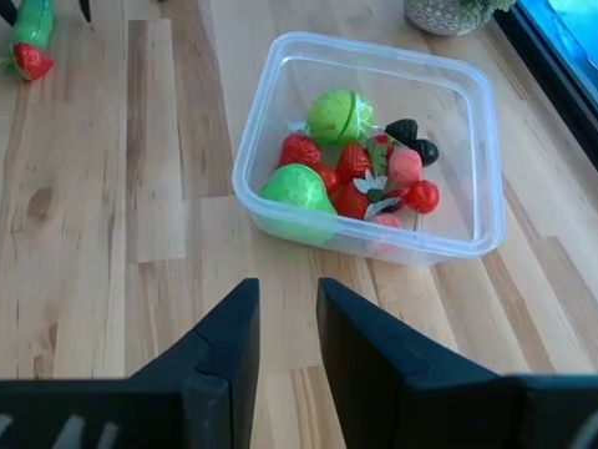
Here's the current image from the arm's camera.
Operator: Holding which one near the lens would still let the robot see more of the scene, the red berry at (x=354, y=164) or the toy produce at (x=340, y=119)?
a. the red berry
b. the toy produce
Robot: a
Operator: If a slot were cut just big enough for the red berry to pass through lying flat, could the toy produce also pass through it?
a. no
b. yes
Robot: a
